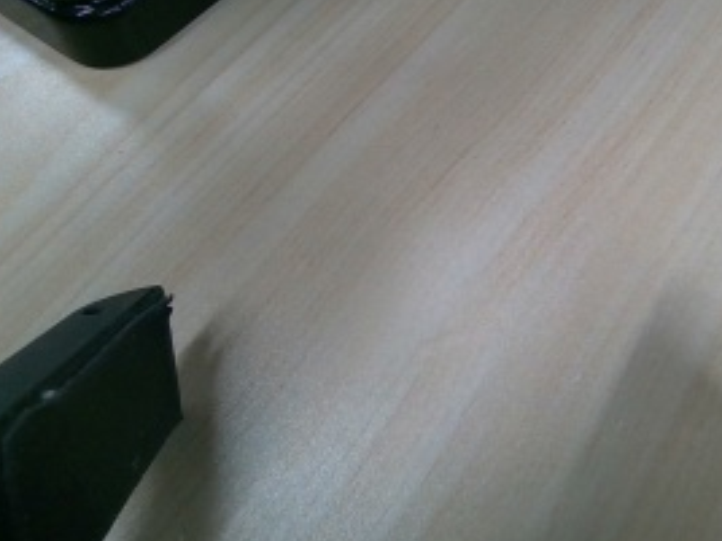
Quick one: how much further out is pixel (319, 176) than pixel (76, 353)? No need to be exact. -> Estimated 51 millimeters.
What is the distance between the camera and pixel (198, 386)? No need to be exact. -> 101 millimeters.
Check: pixel (284, 332) nearer than 50 millimeters to camera? Reply YES or NO. -> NO.
I'm checking: pixel (389, 501) further than 220 millimeters from the camera? Reply YES or NO. -> NO.
Roughly how far is pixel (389, 501) from pixel (319, 176) in the actual scene? No need to be exact. -> Roughly 63 millimeters in a straight line.
Distance of pixel (346, 378) from the lens? No need to be exact. -> Close to 100 millimeters.
